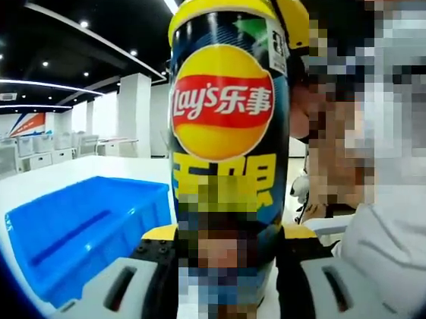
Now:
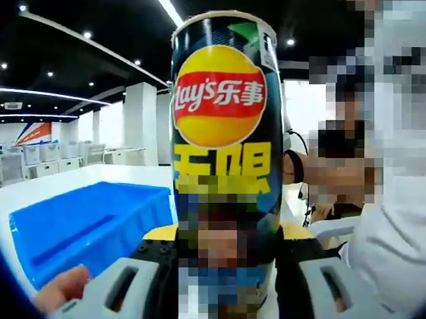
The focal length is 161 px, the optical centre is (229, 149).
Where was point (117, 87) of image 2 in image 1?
[112, 77]
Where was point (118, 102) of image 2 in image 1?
[112, 93]
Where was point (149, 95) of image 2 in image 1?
[144, 86]
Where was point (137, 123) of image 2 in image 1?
[130, 114]
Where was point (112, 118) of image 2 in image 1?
[105, 108]
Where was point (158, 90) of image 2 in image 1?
[153, 81]
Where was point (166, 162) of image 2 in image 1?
[160, 154]
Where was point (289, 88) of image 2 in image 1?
hidden
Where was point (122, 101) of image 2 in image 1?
[116, 91]
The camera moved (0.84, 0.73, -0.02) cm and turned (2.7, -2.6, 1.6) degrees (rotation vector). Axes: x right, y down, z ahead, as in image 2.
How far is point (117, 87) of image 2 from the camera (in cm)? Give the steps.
In image 1: (112, 77)
Lens distortion: too large to triangulate
Depth ≈ 383.5 cm
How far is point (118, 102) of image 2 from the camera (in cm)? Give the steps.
In image 1: (112, 93)
Lens distortion: too large to triangulate
Depth ≈ 436.3 cm
